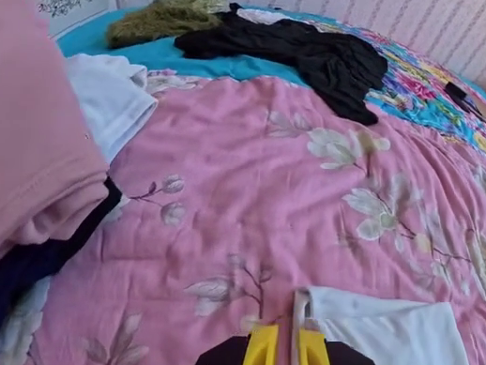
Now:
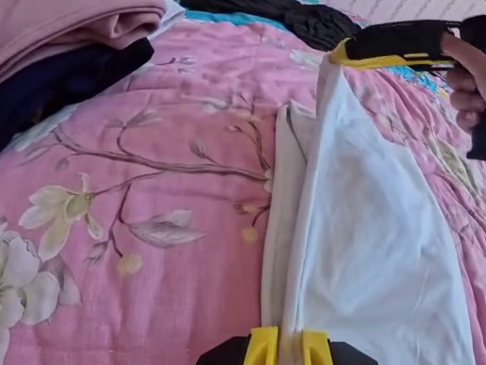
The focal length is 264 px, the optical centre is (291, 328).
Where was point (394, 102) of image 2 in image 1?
[435, 197]
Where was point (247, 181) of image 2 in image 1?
out of view
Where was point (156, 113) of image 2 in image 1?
[140, 330]
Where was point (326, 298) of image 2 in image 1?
out of view
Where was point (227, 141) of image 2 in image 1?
out of view
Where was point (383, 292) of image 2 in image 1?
out of view
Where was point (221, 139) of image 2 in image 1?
out of view
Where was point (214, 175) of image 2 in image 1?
out of view
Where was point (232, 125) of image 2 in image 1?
hidden
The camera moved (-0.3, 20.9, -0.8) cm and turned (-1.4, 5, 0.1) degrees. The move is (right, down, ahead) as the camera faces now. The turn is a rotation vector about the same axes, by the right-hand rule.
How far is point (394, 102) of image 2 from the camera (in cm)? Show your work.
Same point in image 1: (435, 197)
Lens distortion: too large to triangulate
Estimated depth ≈ 35.7 cm
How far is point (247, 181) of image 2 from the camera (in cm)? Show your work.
Same point in image 1: out of view, so can't triangulate
Estimated depth ≈ 19.6 cm
